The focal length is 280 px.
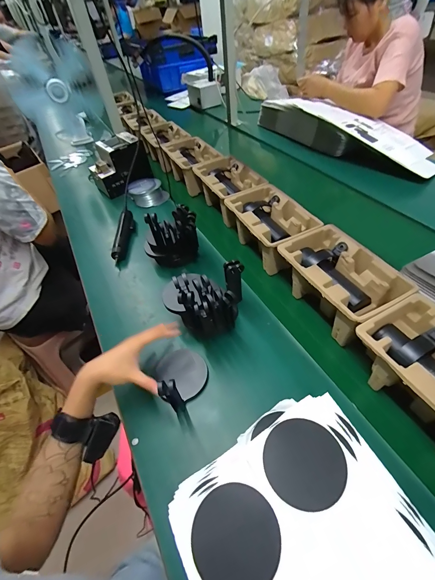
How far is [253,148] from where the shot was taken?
56.29 inches

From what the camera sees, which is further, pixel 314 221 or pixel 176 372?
pixel 314 221

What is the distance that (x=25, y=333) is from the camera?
94.8 centimetres

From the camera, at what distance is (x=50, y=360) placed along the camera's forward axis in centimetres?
105.3

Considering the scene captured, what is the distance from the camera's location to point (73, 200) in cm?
119.6

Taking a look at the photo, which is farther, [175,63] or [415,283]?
[175,63]

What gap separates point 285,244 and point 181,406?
0.374 m

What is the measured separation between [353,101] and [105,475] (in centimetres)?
153.3

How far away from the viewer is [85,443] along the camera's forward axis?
0.425m

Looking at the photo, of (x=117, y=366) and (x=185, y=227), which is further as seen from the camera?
(x=185, y=227)

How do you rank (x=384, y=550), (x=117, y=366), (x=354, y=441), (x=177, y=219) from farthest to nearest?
(x=177, y=219), (x=117, y=366), (x=354, y=441), (x=384, y=550)

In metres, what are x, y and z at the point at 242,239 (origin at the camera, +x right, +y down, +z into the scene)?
(0.066, -0.136, 0.758)

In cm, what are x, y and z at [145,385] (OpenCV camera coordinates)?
(-11.5, 15.2, 44.9)

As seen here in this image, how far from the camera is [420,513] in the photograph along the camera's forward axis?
328 mm

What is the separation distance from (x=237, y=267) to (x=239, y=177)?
0.404 m

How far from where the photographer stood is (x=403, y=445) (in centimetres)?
45.5

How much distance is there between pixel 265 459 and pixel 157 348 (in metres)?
0.284

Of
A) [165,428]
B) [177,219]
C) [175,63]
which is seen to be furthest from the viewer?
[175,63]

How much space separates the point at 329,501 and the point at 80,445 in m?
0.345

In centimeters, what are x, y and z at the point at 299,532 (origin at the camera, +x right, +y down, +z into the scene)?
(9.8, 29.0, 33.7)

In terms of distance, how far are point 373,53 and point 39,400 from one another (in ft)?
5.770

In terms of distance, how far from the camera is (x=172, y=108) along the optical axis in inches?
64.81

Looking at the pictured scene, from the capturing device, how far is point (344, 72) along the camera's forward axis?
4.021 ft
